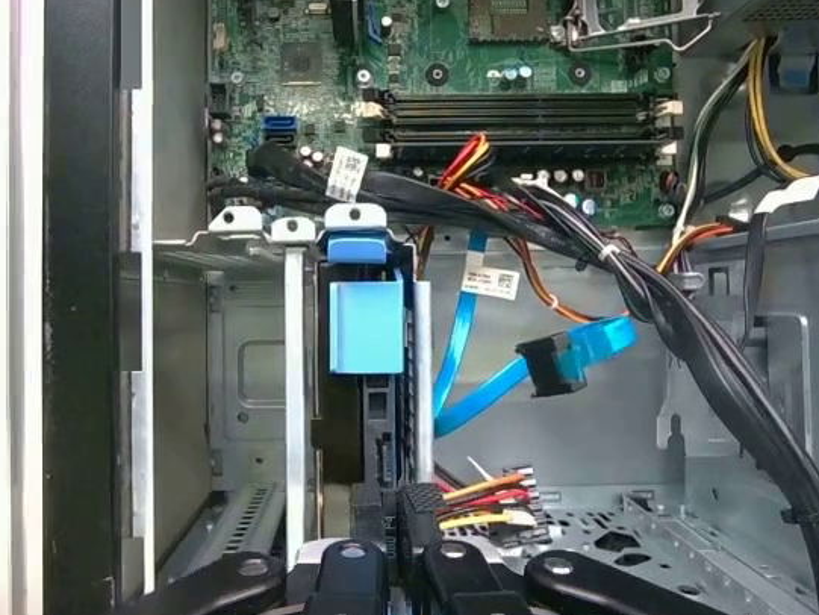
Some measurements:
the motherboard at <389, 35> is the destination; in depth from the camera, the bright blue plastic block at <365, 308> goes farther
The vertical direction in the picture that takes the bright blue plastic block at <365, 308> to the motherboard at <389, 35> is up.
